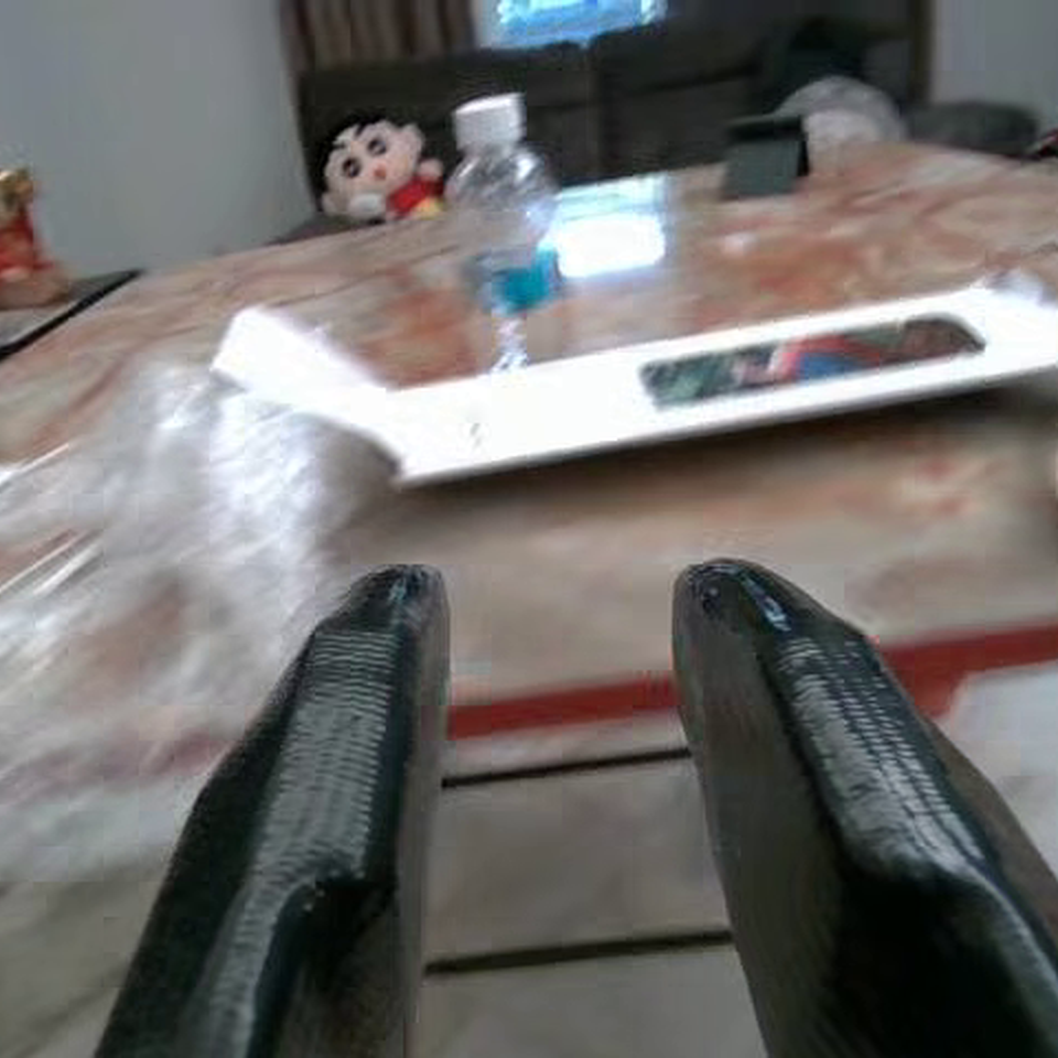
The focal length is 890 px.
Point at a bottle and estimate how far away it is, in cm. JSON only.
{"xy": [503, 186], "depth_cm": 42.7}
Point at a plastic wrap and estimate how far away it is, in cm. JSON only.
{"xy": [73, 710], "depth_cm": 27.4}
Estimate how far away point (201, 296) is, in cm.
85.3
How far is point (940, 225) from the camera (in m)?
0.600
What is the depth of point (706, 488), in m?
0.328
